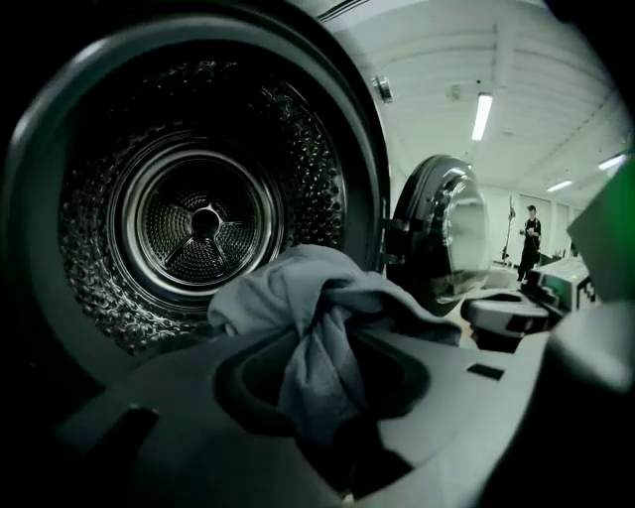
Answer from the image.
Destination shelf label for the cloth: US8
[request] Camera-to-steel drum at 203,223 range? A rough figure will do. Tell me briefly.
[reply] Somewhere near 42 cm.
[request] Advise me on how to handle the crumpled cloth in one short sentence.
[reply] Grip a thick fold of the cloth firmly and move it slowly so it doesn't snag on the machine's rim or door.
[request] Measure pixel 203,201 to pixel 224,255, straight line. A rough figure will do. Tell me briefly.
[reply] Looks like 20 cm.
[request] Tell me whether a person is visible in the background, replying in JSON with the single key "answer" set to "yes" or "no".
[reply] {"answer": "yes"}
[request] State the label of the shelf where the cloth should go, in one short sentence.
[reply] The cloth should go to the shelf labelled US8.
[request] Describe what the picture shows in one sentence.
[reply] A wrist or gripper camera looks past a bunched greyish-blue cloth into the open metal drum of a laundry machine, with its round door swung open and a person standing in a bright room behind.
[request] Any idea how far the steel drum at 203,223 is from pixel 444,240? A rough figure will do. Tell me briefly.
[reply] Around 65 cm, point to point.
